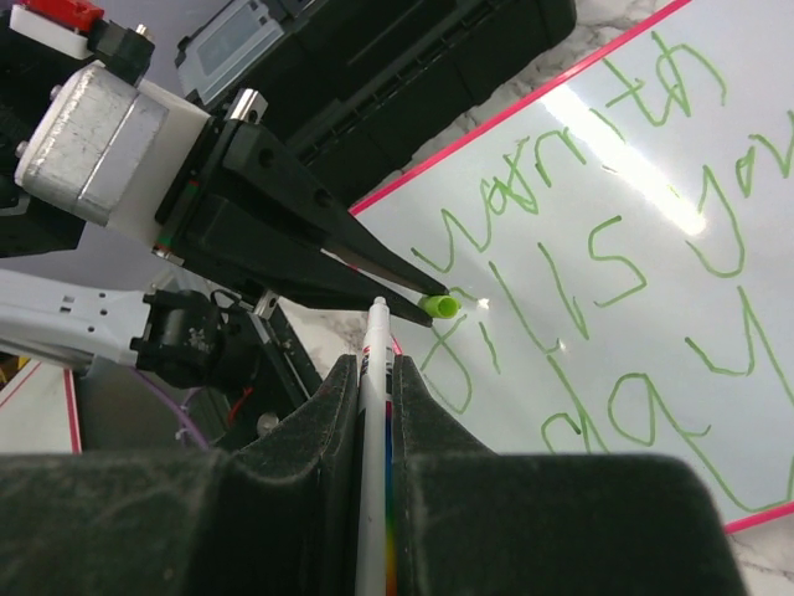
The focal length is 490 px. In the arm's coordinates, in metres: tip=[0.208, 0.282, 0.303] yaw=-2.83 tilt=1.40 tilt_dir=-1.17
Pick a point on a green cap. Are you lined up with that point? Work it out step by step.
Green cap: at (442, 307)
Going straight down, the gripper lands at: (380, 365)
Gap right in the image ≈ -0.007 m, after correcting for the viewing angle (in raw pixels, the point is right of the landing spot)
Gap up in the image ≈ 0.056 m
Image right, in the arm's axes = (cos(yaw), sin(yaw)) = (cos(-2.83), sin(-2.83)) = (-0.952, -0.307)
Image up, in the arm's axes = (-sin(yaw), cos(yaw)) = (0.307, -0.952)
Move = gap right · image right + gap up · image up = -0.007 · (-0.952, -0.307) + 0.056 · (0.307, -0.952) = (0.024, -0.051) m
New position = tip + move = (0.208, 0.282) + (0.024, -0.051) = (0.232, 0.231) m
Distance to move = √(0.024² + (-0.051)²) = 0.056 m
Lined up (within 0.02 m)? 0.056 ≥ 0.02, so no
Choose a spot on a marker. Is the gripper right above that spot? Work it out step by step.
Marker: at (376, 574)
Going straight down, the gripper lands at: (380, 365)
Gap right in the image ≈ 0.022 m
Gap up in the image ≈ -0.056 m
Image right, in the arm's axes = (cos(yaw), sin(yaw)) = (cos(-2.83), sin(-2.83)) = (-0.952, -0.307)
Image up, in the arm's axes = (-sin(yaw), cos(yaw)) = (0.307, -0.952)
Move = gap right · image right + gap up · image up = 0.022 · (-0.952, -0.307) + (-0.056) · (0.307, -0.952) = (-0.038, 0.047) m
New position = tip + move = (0.208, 0.282) + (-0.038, 0.047) = (0.170, 0.329) m
Distance to move = √((-0.038)² + 0.047²) = 0.060 m
Lined up (within 0.02 m)? 0.060 ≥ 0.02, so no
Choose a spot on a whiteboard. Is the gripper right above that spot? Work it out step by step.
Whiteboard: at (608, 229)
Going straight down, the gripper lands at: (380, 365)
Gap right in the image ≈ 0.075 m
Gap up in the image ≈ 0.131 m
Image right, in the arm's axes = (cos(yaw), sin(yaw)) = (cos(-2.83), sin(-2.83)) = (-0.952, -0.307)
Image up, in the arm's axes = (-sin(yaw), cos(yaw)) = (0.307, -0.952)
Move = gap right · image right + gap up · image up = 0.075 · (-0.952, -0.307) + 0.131 · (0.307, -0.952) = (-0.031, -0.148) m
New position = tip + move = (0.208, 0.282) + (-0.031, -0.148) = (0.177, 0.134) m
Distance to move = √((-0.031)² + (-0.148)²) = 0.151 m
Lined up (within 0.02 m)? 0.151 ≥ 0.02, so no
